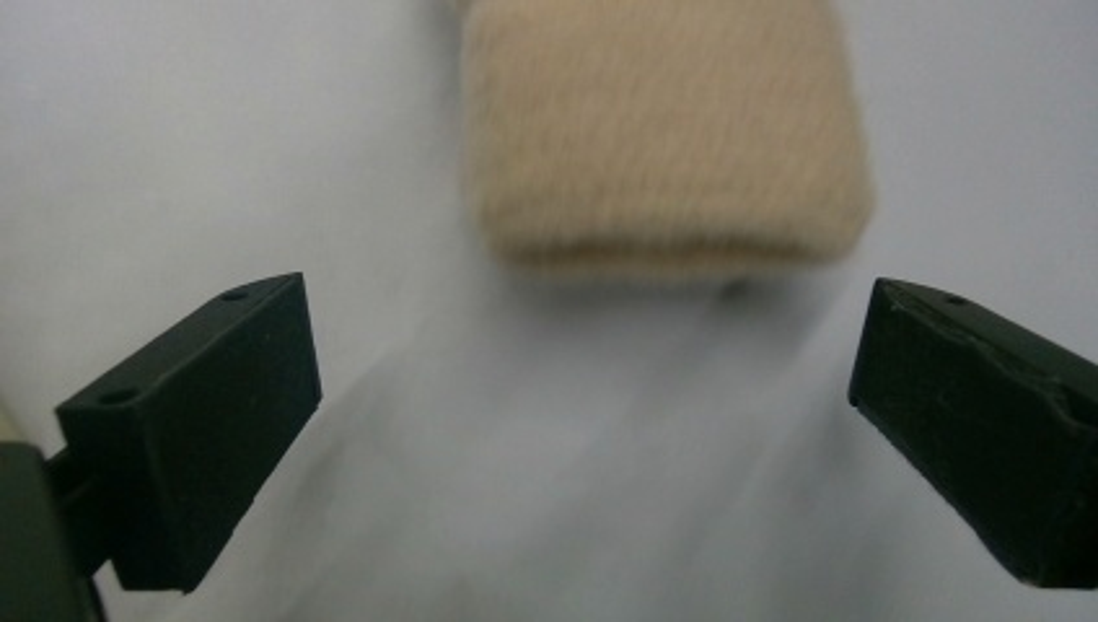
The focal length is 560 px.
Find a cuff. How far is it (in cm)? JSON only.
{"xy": [666, 136], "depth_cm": 9.2}
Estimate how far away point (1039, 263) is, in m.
0.132
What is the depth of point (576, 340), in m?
0.120
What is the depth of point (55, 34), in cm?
14.7
